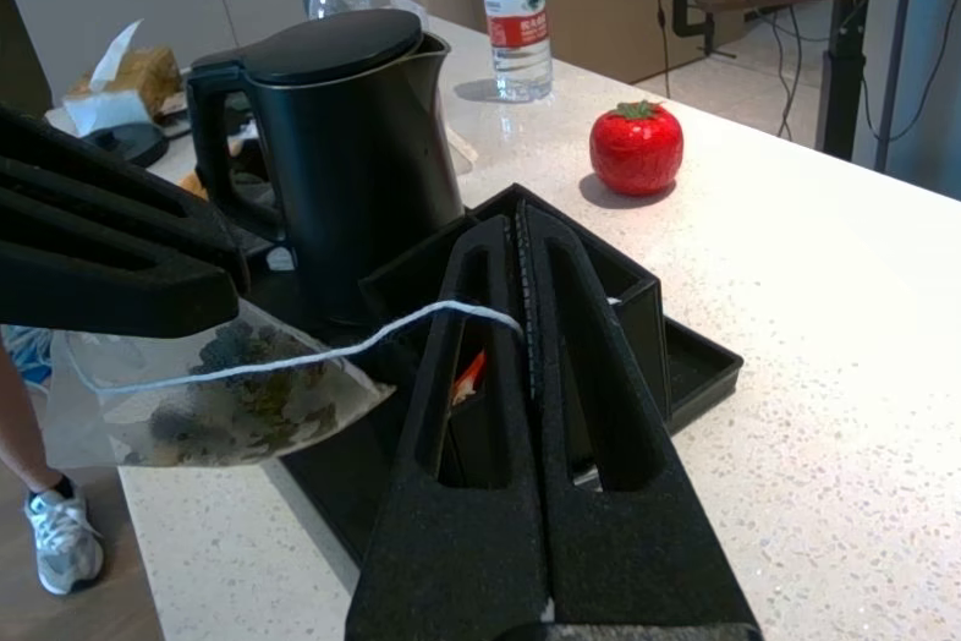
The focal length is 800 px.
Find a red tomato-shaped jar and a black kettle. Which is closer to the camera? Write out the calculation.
Red tomato-shaped jar: pixel (635, 140), depth ~ 62.7 cm
Black kettle: pixel (335, 81), depth ~ 47.2 cm
Comparison: 47.2 < 62.7
Closer to the camera: black kettle
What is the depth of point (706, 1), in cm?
123.6
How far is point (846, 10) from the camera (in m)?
1.334
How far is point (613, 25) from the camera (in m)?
2.778
